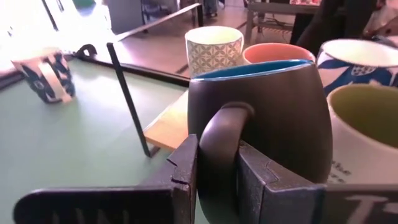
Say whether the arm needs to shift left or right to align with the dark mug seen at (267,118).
right
